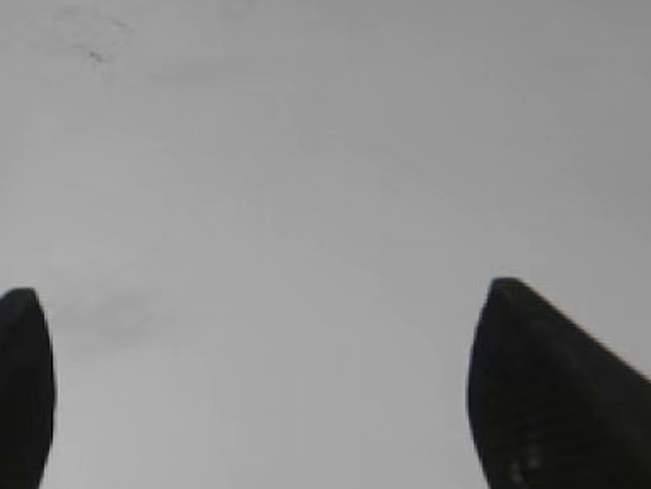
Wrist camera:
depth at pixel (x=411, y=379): 352 millimeters
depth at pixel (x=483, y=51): 458 millimeters
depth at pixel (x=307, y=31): 460 millimeters
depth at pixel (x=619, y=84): 448 millimeters
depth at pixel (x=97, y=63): 441 millimeters
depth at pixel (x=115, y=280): 370 millimeters
